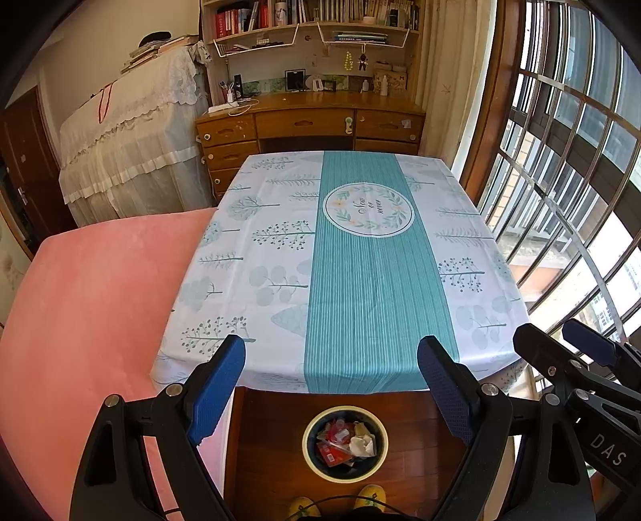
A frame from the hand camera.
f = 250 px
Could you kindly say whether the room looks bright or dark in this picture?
The room looks bright, with daylight coming in through the window.

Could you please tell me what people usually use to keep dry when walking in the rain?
An umbrella or a raincoat.

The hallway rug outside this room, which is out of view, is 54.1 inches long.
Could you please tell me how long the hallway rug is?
The hallway rug is 54.1 inches long.

Depth of the round bin at 345,479 from the viewer? Give it in cm. Answer in JSON.
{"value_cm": 51.1}

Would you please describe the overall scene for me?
This is a room with a cloth-covered table in the middle, a pink-covered surface like a bed on the left and a barred window on the right. A wooden desk with drawers stands at the back beneath shelves of books. Black gripper arms reach in from the lower corners, and a bin with rubbish in it sits on the floor between them.

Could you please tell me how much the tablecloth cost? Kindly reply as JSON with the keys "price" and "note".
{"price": null, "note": "The photo can't show what the tablecloth cost."}

